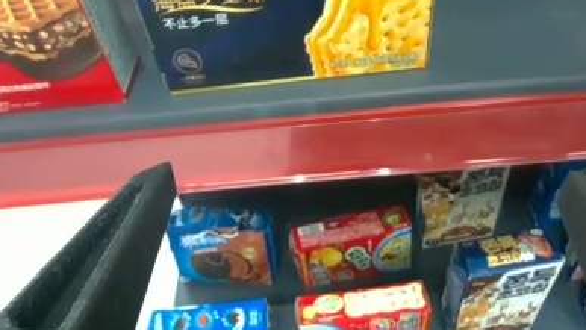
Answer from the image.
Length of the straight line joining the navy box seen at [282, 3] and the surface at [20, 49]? 14.0 centimetres.
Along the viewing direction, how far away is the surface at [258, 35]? 27.7 centimetres.
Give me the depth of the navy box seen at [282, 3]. 26.4 centimetres.
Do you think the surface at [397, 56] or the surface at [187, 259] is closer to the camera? The surface at [397, 56].
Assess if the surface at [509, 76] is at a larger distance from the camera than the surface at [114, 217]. Yes.
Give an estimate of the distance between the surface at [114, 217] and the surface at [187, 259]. 52.9 centimetres.
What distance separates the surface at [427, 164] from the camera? 28.3 centimetres.
